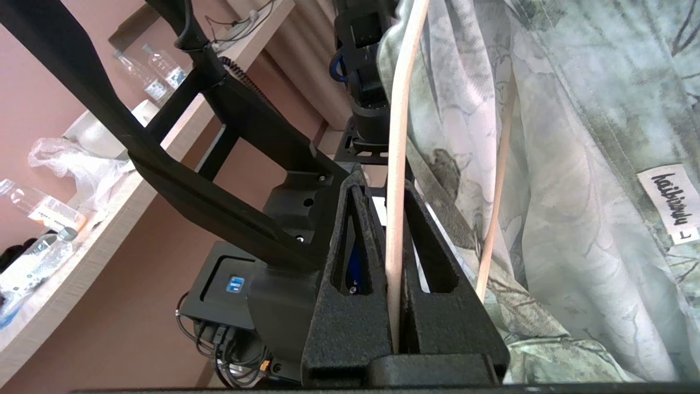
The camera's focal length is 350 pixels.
Prompt: In terms of distance to the camera, which is greater: the spot at pixel (246, 360) or the spot at pixel (19, 56)?
Response: spot at pixel (19, 56)

Prompt: In terms of distance to the camera, which is greater: the spot at pixel (53, 85) or the spot at pixel (273, 371)?
Response: spot at pixel (53, 85)

Prompt: In terms of distance to the camera, which is greater: the spot at pixel (355, 138) or the spot at pixel (237, 316)?
Response: spot at pixel (355, 138)

Prompt: Tell me if the spot at pixel (60, 57) is beyond 9 cm from the camera. Write 1 for yes and 0 for no.
Response: 1

